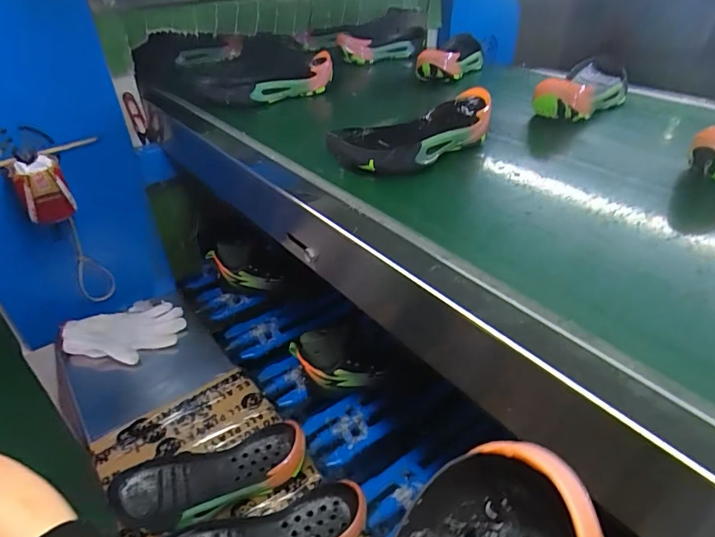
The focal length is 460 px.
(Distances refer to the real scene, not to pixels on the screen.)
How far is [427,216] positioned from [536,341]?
7.31 inches

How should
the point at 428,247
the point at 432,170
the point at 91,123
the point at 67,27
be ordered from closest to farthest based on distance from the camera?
the point at 428,247 < the point at 432,170 < the point at 67,27 < the point at 91,123

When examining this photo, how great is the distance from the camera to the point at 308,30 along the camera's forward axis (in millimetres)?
987

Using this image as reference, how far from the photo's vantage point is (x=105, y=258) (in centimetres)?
92.1

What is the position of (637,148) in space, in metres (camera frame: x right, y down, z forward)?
(0.366, -0.157, 0.598)

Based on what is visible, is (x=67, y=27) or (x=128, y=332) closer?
(x=67, y=27)

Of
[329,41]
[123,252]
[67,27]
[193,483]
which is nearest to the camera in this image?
[193,483]

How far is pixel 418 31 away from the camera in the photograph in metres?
1.08

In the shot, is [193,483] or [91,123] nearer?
[193,483]

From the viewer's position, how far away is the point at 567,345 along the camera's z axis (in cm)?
30.2

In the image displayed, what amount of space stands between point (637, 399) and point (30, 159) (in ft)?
2.64

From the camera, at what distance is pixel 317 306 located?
3.195 ft

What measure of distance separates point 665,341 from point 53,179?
2.559 feet

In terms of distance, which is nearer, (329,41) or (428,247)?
(428,247)

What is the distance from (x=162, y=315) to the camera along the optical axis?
0.88 meters

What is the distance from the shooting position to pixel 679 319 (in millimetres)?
333

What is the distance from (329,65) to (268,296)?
1.560ft

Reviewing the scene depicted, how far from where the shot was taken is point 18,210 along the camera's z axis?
0.74 m

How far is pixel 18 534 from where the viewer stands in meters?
0.28

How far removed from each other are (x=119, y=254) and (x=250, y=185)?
1.663ft

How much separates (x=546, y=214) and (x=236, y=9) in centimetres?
69.5

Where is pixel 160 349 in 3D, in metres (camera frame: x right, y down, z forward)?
(-0.356, 0.146, 0.824)

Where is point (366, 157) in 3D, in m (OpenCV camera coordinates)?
(0.011, -0.123, 0.508)
